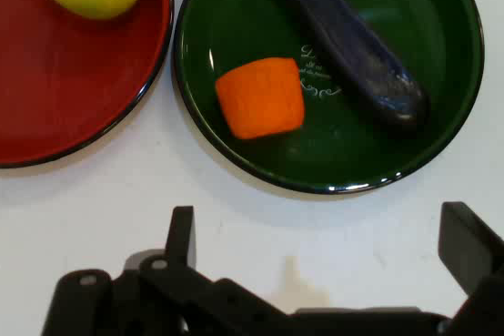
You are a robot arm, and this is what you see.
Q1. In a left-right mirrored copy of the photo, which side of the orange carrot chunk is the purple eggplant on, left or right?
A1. Left.

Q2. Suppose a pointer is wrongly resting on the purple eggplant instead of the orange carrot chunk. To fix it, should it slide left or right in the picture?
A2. Left.

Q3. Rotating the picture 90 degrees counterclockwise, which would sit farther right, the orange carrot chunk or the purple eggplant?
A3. The orange carrot chunk.

